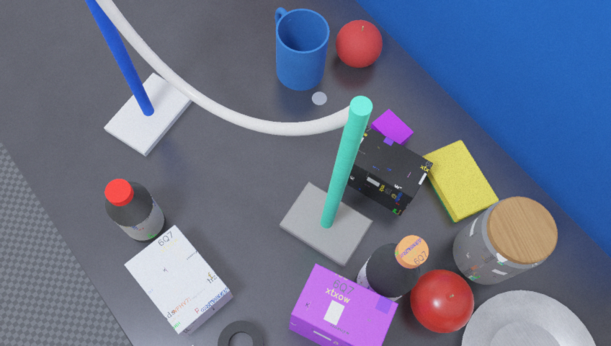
[request] Tell me whether the bottle at (135,210) is closer to the camera than the mug at (300,37).
1: No
2: Yes
[reply] 2
[request] How far back from the lens is the block at (392,127)?
1: 0.449 m
2: 0.143 m
3: 0.253 m
4: 0.797 m
[reply] 4
[request] Which is at less depth: the surface at (377,1) or the surface at (350,212)?
1: the surface at (350,212)
2: the surface at (377,1)
[reply] 1
[request] Report the depth value at the sponge at (459,182).
1: 0.506 m
2: 0.765 m
[reply] 2
